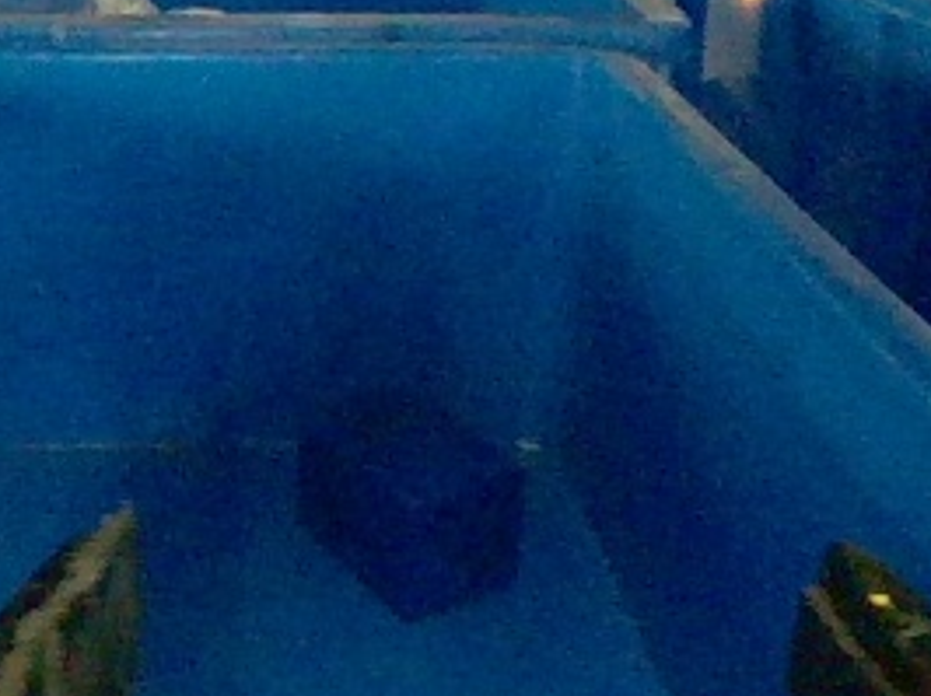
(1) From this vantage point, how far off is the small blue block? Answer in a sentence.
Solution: It's about 437 mm away.
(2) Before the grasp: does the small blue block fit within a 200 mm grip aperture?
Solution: yes
